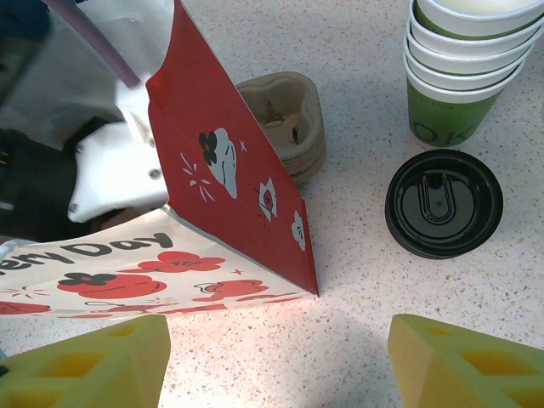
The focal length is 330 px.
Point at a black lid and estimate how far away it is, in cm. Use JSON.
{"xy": [444, 195], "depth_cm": 29.1}
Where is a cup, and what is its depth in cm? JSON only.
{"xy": [444, 118], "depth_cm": 29.2}
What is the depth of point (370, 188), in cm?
36.1
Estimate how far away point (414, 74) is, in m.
0.269
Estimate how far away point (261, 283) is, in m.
0.228
